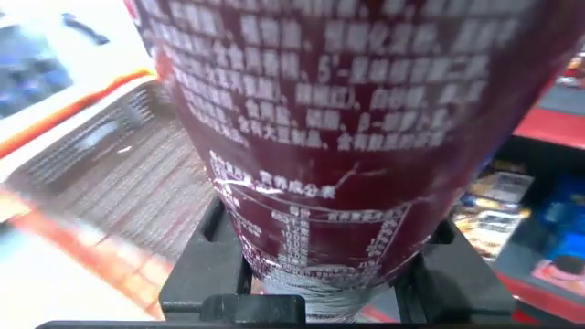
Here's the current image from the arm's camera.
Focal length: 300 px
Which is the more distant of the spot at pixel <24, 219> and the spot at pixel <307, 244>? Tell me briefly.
It's the spot at pixel <24, 219>.

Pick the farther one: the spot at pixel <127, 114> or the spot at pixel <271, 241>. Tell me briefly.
The spot at pixel <127, 114> is further away.

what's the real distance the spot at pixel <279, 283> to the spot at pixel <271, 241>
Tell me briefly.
2.2 centimetres or so.

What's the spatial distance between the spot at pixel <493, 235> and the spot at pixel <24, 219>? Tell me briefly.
Approximately 95.8 centimetres.

